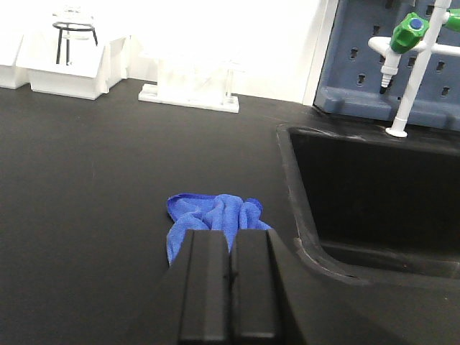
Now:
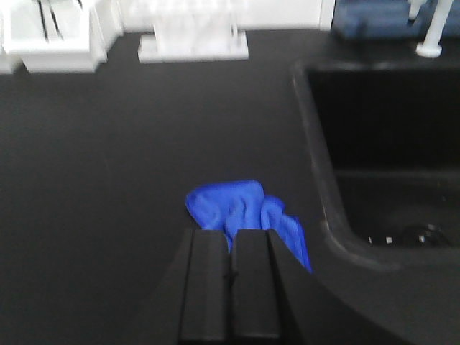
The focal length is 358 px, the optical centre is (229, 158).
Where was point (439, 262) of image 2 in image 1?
[404, 284]
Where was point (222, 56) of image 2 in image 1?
[215, 108]
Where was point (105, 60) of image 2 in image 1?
[106, 92]
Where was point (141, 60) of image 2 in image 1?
[140, 98]
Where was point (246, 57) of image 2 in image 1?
[236, 111]
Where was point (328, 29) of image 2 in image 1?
[310, 104]
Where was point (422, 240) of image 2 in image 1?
hidden
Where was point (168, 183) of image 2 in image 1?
[151, 189]
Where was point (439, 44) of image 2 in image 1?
[405, 128]
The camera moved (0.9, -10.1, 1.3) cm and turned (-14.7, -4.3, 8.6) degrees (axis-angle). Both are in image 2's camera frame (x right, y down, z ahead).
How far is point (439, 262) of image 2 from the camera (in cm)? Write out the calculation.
Same point in image 1: (404, 284)
Lens distortion: small
Corrected for the turn = (404, 284) rotated by (14.7, 4.3, -8.6) degrees = (440, 162)
Disparity in y = 162 - 262 = -100 px
Pixels from centre = 162 - 158 = 4 px
Depth = (focal length * move down - pixels from centre * move ahead) / disparity = (358 * (-10.1) - 4 * 1.3) / (-100) = (-3615.8 - 5.2) / (-100) = -3621 / (-100) = 36.2 cm
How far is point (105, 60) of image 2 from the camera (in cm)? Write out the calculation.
Same point in image 1: (106, 92)
Lens distortion: small
Corrected for the turn = (106, 92) rotated by (14.7, 4.3, -8.6) degrees = (111, 12)
Disparity in y = 12 - 60 = -48 px
Pixels from centre = 12 - 158 = -146 px
Depth = (focal length * move down - pixels from centre * move ahead) / disparity = (358 * (-10.1) - (-146) * 1.3) / (-48) = (-3615.8 - (-189.8)) / (-48) = -3426 / (-48) = 71.4 cm
